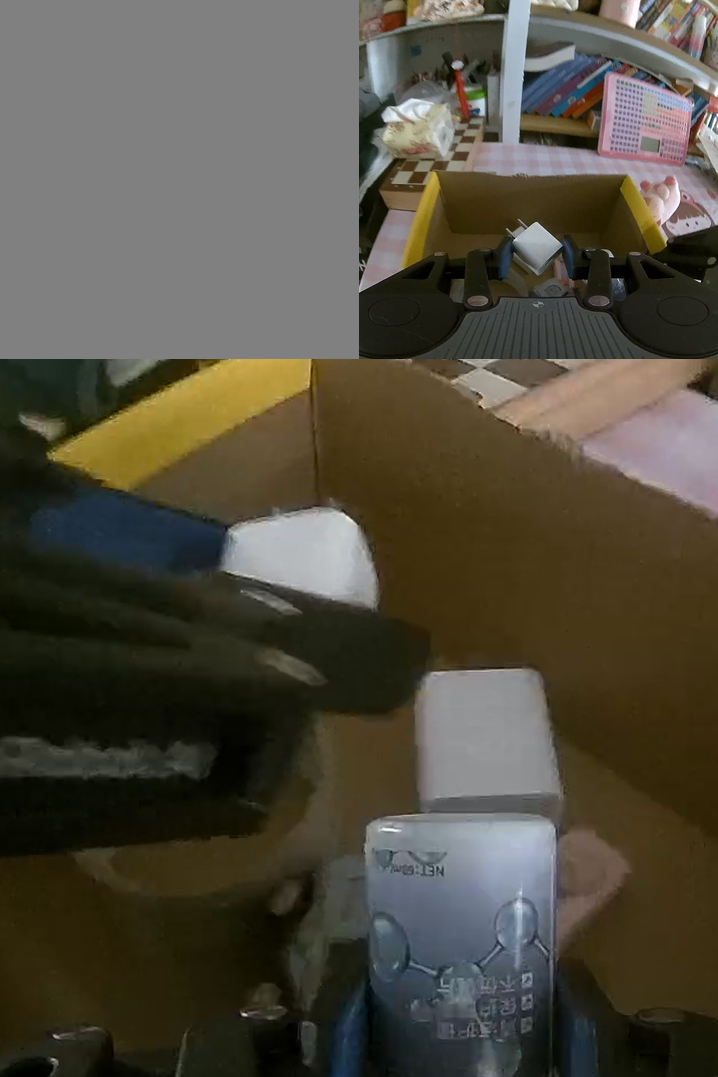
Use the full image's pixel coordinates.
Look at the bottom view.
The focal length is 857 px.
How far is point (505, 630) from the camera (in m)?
0.282
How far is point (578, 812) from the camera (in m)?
0.283
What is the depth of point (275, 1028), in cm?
9.7
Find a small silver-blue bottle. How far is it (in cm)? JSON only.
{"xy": [460, 998], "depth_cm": 11.3}
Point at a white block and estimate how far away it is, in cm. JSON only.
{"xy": [487, 741], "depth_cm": 26.4}
